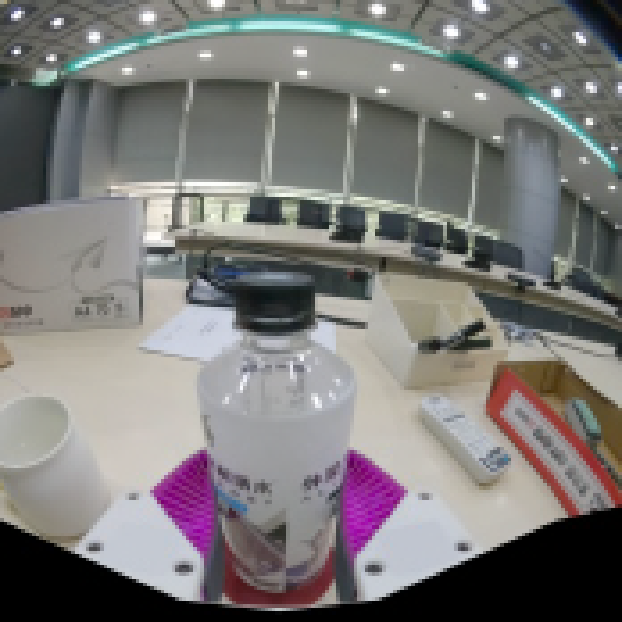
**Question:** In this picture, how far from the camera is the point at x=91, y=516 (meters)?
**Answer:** Close to 0.142 m.

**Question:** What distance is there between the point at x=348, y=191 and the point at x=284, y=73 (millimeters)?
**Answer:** roughly 2244 mm

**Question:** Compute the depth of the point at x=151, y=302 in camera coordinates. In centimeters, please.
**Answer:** About 60.2 cm.

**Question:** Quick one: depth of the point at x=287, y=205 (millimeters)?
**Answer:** Close to 4672 mm.

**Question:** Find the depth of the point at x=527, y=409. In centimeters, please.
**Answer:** 30.4 cm.

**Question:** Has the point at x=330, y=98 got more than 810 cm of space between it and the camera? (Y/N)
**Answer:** N.

